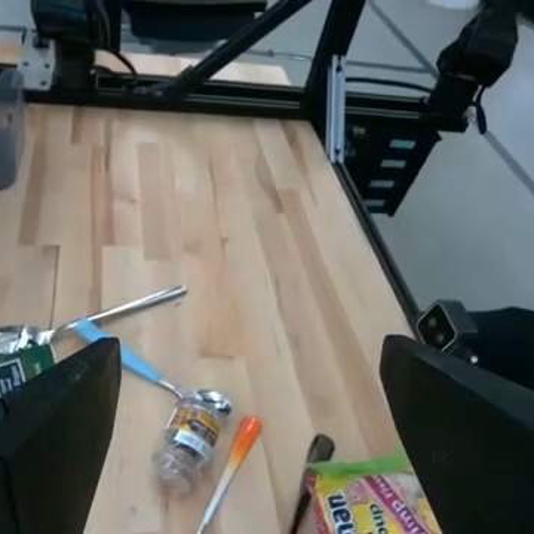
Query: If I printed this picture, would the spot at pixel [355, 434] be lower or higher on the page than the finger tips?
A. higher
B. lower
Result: B
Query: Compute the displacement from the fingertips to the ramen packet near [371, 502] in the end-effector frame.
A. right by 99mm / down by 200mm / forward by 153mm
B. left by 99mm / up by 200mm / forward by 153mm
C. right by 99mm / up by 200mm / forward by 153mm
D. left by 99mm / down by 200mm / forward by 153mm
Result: A
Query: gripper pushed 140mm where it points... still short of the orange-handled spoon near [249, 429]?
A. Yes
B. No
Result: A
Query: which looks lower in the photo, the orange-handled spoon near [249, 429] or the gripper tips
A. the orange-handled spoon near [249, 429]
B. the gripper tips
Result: A
